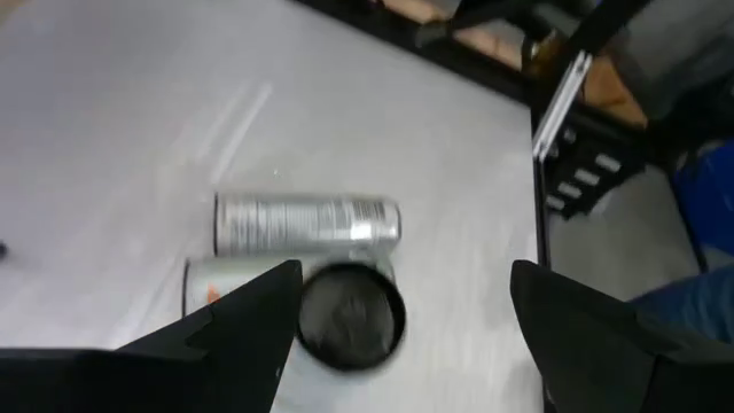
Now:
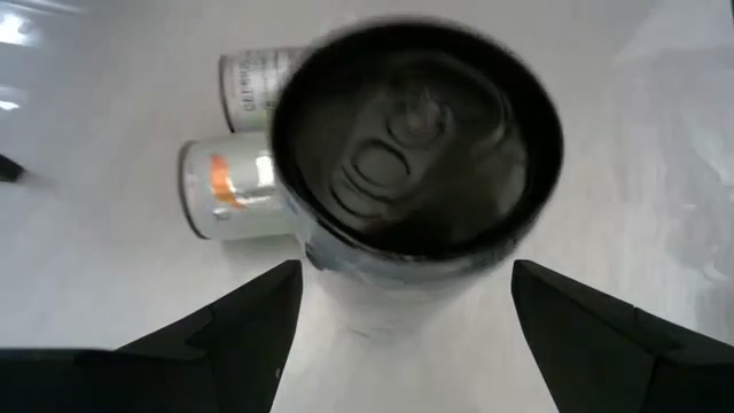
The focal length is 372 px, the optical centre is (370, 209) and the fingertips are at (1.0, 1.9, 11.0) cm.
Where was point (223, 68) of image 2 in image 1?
[217, 204]
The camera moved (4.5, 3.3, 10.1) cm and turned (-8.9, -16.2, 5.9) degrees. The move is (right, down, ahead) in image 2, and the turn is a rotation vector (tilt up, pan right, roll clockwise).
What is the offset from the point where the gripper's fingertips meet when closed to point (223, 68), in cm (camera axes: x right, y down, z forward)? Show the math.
In image 1: (217, 204)
Lens distortion: small
Without the rotation = (217, 204) rotated by (8.9, 16.2, -5.9) degrees = (326, 157)
Shift in x = 326 − 223 = 103 px
Pixels from centre = 326 − 370 = -44 px
Depth = (focal length × move right − pixels from centre × move ahead) ÷ shift = (372 × 4.5 − (-44) × 10.1) ÷ 103 = (1674 − (-444.4)) ÷ 103 = 2118.4 ÷ 103 = 20.6 cm
Right of the camera ≈ -8.2 cm
Down from the camera ≈ -7.9 cm
From the fingertips = (right, down, depth) − fingertips = (-8.2, -7.9, 20.6) − (1.0, 1.9, 11.0) = (-9.2, -9.8, 9.6) cm
Between the fingers? no
